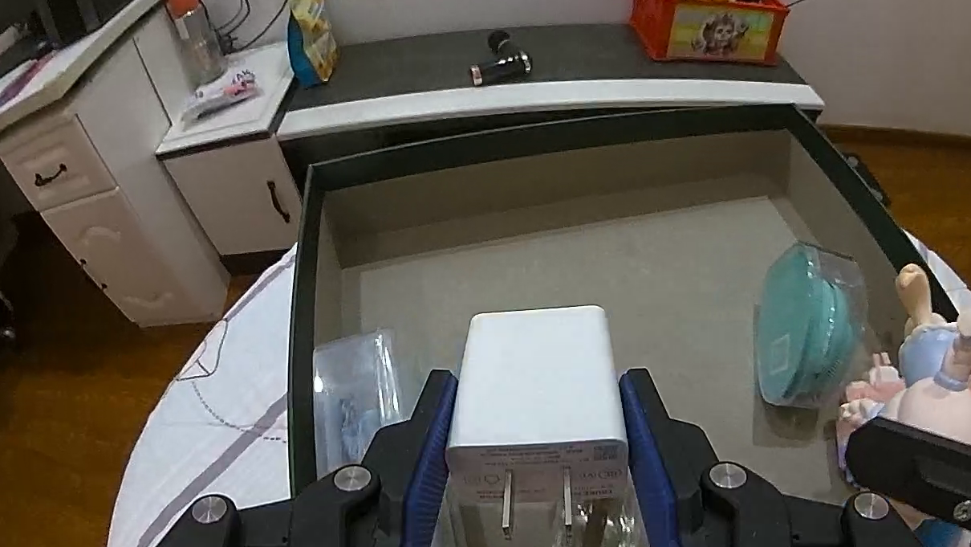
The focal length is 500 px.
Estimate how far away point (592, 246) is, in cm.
26.1
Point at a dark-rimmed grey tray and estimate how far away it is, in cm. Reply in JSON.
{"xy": [546, 149], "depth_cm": 24.9}
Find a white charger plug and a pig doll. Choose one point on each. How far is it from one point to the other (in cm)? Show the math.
White charger plug: at (538, 370), depth ≈ 11.4 cm
Pig doll: at (940, 394), depth ≈ 9.2 cm
Gap in the image plane ≈ 10.4 cm
Depth gap = 11.4 − 9.2 = 2.2 cm
Straight-line distance = √(gap in the image plane² + depth gap²) = √(10.4² + 2.2²) = 10.6 cm
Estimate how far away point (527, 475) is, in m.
0.10
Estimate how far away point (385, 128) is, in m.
0.88
